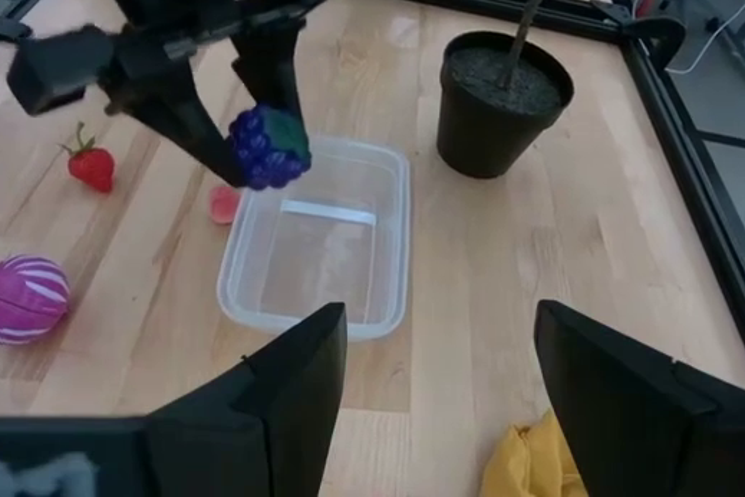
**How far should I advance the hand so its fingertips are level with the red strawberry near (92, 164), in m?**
0.260 m

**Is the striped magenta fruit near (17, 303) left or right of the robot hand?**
left

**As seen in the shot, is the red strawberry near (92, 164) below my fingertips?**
no

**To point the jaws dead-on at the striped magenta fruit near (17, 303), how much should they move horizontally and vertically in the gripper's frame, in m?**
left: 0.233 m, down: 0.075 m

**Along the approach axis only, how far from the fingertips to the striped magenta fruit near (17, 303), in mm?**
145 mm

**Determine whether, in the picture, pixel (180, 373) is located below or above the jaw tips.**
below

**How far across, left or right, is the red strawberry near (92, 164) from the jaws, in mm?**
left: 246 mm

